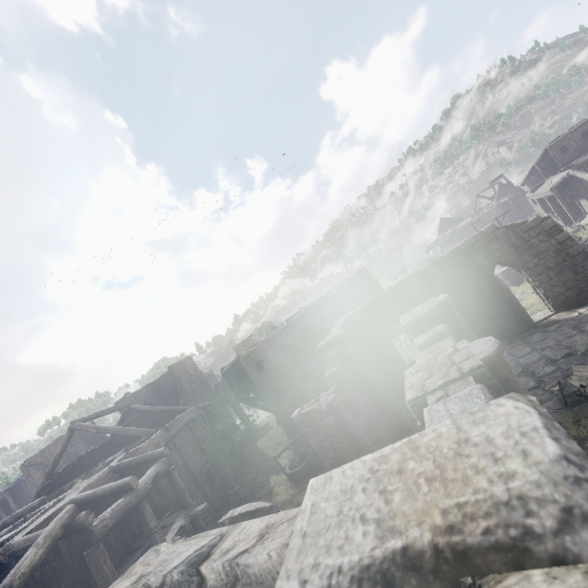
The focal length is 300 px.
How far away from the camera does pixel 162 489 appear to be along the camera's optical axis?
15085mm

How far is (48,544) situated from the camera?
25.8 ft

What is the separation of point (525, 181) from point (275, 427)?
51.1 meters

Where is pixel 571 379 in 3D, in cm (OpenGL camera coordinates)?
(1067, -331, -1162)

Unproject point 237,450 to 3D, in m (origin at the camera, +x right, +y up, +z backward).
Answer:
(-4.56, -12.73, -24.58)

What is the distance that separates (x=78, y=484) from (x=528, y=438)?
1828 centimetres

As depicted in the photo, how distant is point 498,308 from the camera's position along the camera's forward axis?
56.8ft

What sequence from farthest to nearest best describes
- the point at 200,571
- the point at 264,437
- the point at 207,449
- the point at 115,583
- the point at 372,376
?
the point at 264,437
the point at 207,449
the point at 372,376
the point at 115,583
the point at 200,571

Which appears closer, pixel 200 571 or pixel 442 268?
pixel 200 571

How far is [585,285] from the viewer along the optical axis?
15.9 metres

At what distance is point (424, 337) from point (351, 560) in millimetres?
7069

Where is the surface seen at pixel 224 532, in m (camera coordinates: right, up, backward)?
(-0.22, -0.77, -0.98)

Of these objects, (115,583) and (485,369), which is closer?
(115,583)

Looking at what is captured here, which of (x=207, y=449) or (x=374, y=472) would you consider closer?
(x=374, y=472)

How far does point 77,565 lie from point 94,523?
2587mm

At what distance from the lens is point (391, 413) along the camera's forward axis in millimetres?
15355

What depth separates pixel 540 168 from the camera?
42977 mm

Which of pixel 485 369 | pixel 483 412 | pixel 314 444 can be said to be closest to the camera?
pixel 483 412

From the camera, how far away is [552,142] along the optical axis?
3966 centimetres

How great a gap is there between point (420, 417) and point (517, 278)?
31.2 meters

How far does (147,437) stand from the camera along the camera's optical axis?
59.8 ft

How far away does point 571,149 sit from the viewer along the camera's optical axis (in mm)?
38629

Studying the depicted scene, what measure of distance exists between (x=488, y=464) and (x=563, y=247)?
2089 centimetres
